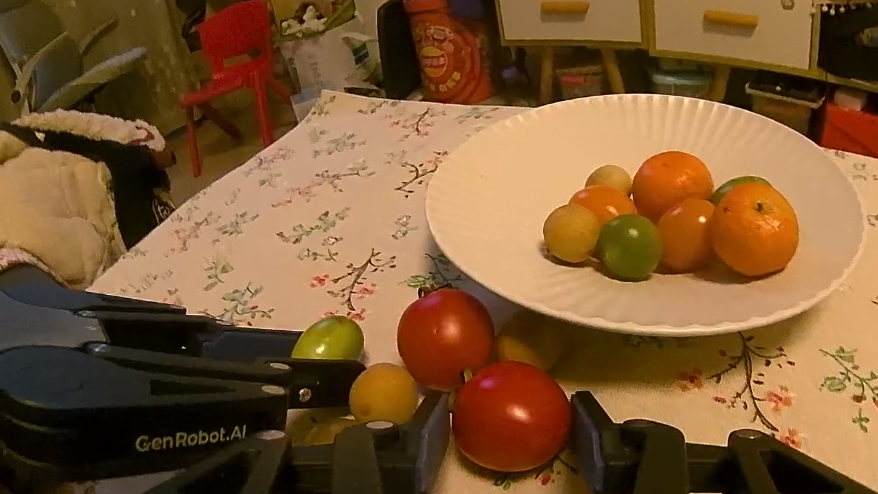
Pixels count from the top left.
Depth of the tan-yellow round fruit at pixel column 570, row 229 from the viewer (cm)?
approx. 20.6 cm
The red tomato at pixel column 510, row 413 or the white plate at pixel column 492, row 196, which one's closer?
the red tomato
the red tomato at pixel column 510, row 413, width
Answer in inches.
approx. 1.3 in
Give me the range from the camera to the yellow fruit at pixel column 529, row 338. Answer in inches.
approx. 7.2 in
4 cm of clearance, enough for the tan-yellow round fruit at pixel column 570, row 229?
yes
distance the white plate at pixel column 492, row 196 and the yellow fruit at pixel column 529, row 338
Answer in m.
approx. 0.092 m
